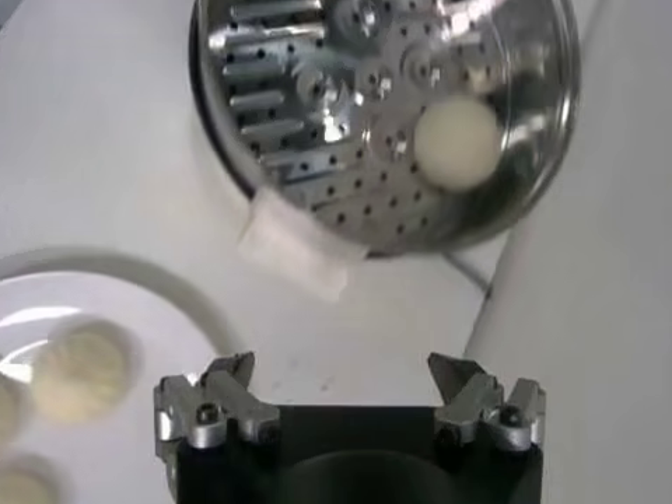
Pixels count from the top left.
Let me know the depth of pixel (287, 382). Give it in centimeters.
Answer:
That's 49.1 centimeters.
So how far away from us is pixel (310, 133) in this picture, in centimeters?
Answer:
Close to 36.4 centimeters.
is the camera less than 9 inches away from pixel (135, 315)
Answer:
No.
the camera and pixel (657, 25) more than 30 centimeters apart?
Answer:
Yes.
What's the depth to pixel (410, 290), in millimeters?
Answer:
About 552 millimeters from the camera.
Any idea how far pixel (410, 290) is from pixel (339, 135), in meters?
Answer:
Straight line: 0.244 meters.
